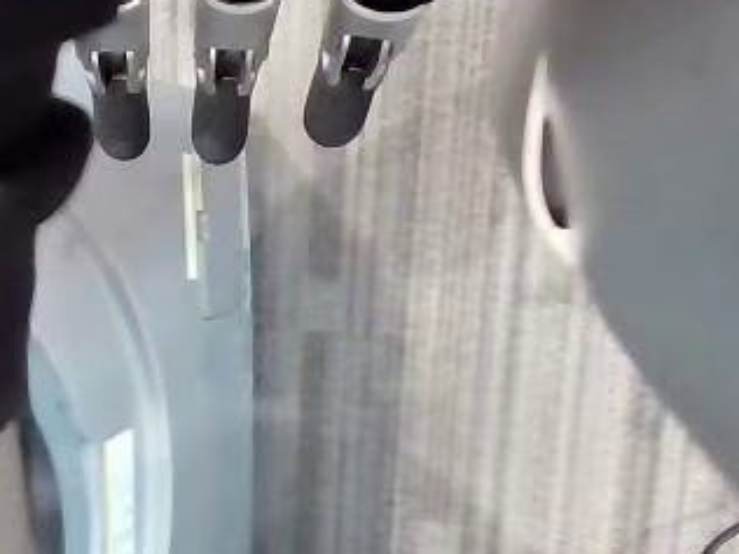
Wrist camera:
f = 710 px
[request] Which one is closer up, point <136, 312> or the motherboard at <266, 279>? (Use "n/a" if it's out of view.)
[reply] n/a
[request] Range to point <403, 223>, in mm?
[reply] 602 mm
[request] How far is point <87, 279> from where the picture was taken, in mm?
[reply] 367 mm
